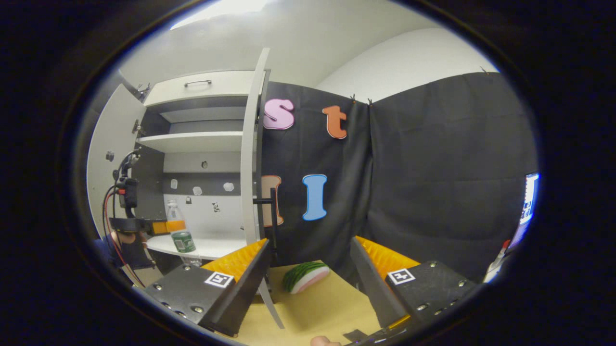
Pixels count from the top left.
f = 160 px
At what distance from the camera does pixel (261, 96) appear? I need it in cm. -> 43.3 centimetres
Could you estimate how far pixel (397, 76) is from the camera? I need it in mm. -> 924 millimetres
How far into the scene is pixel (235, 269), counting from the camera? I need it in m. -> 0.084 metres
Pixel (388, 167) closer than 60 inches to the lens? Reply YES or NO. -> YES
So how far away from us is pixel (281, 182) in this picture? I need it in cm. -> 83.6 centimetres
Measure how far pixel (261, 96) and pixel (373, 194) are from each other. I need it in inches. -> 37.9 inches
